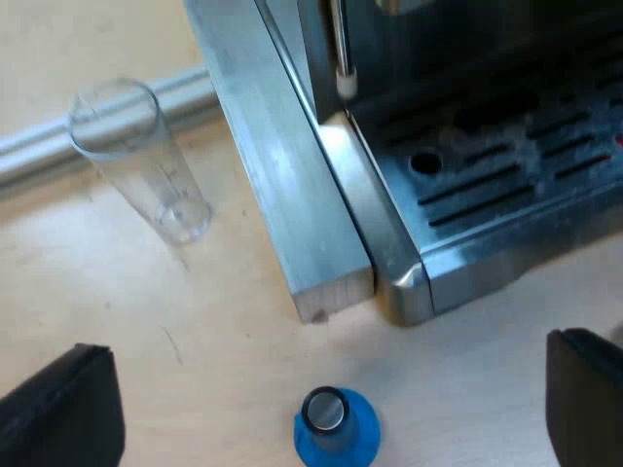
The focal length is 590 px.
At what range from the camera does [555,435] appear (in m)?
0.118

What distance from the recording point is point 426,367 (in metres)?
0.366

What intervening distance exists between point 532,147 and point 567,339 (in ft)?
0.885

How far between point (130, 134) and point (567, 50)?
0.284 metres

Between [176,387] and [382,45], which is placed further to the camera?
[176,387]

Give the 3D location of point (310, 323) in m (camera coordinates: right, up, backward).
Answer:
(-0.006, -0.049, -0.387)

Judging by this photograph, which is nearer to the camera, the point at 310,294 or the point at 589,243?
the point at 310,294

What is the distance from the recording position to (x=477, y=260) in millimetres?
336

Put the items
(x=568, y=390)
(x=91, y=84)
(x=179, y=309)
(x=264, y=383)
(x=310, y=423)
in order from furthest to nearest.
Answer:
(x=91, y=84), (x=179, y=309), (x=264, y=383), (x=310, y=423), (x=568, y=390)

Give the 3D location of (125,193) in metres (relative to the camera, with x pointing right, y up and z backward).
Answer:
(-0.119, 0.034, -0.362)

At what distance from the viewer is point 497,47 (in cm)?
38.7

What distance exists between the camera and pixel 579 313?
1.211ft

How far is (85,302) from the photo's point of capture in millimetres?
414

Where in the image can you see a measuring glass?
(146, 165)

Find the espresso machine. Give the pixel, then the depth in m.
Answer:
(487, 185), 0.350 m

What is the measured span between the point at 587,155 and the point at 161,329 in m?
0.290

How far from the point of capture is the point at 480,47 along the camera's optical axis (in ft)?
1.250

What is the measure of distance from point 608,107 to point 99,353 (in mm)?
350

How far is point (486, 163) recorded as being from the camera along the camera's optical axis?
0.356 m
